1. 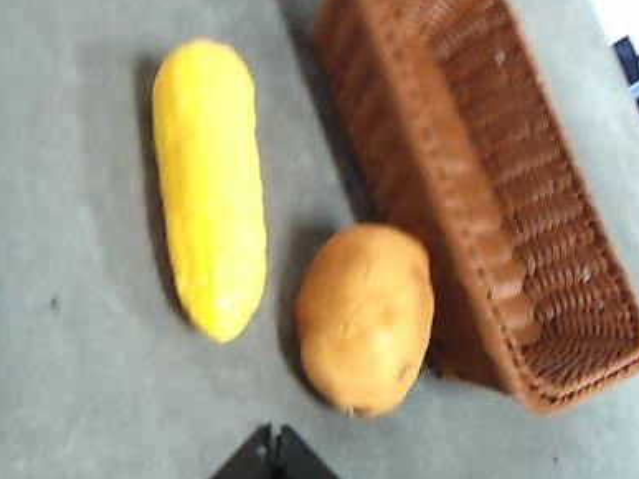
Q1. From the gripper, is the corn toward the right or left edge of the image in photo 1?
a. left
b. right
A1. a

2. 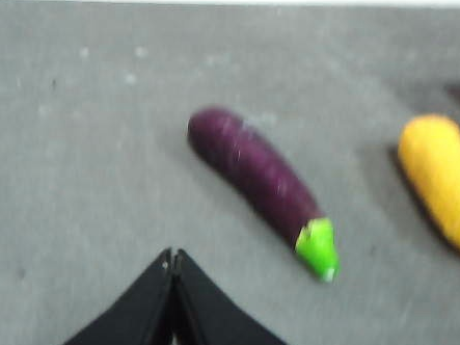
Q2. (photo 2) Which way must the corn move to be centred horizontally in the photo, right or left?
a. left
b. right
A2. a

